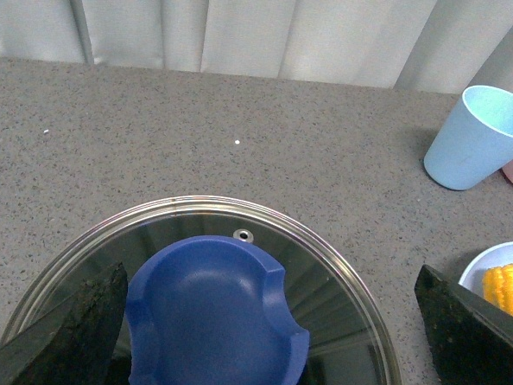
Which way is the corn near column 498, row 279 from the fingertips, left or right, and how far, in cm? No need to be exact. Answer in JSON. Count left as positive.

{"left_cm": -19}

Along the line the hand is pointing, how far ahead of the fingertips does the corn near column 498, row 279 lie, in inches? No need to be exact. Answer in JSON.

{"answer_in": 5}

